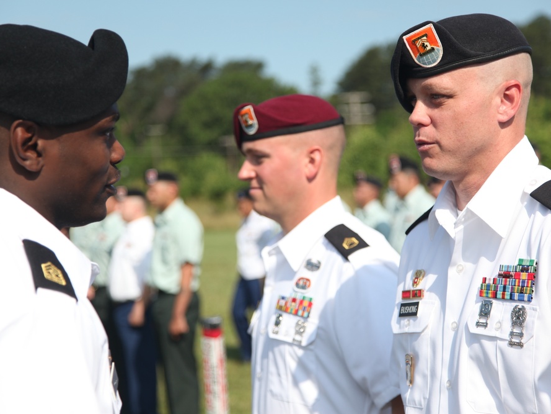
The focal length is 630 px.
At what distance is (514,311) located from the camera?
1727mm

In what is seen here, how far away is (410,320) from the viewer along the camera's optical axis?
2.07 m

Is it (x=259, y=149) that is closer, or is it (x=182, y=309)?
(x=259, y=149)

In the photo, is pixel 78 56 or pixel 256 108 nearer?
pixel 78 56

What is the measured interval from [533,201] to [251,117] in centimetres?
156

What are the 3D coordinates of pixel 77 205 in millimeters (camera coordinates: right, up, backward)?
(-541, 5, -1720)

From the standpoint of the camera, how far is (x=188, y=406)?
6.53 m

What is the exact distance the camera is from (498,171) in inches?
76.0

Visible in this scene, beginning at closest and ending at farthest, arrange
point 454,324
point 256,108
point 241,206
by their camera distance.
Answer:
point 454,324 < point 256,108 < point 241,206

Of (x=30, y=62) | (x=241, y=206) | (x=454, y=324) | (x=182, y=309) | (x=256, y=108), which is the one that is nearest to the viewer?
(x=30, y=62)

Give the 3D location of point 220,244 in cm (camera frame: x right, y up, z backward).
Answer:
(-247, -168, -2853)

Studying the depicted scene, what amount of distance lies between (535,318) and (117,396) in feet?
3.67

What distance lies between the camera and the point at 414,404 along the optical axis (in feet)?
6.59

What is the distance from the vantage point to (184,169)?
6857 centimetres

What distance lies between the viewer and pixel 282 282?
287 cm

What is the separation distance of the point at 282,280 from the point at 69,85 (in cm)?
157

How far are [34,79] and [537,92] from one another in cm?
6757

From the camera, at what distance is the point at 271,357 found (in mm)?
2672

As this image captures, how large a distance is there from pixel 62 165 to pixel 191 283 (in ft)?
17.0

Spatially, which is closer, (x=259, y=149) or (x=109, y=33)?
(x=109, y=33)

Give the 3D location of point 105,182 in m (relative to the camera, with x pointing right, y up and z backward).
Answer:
(-0.48, 0.07, -1.79)

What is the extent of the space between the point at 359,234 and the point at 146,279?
467cm

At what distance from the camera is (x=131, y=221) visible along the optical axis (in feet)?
25.5
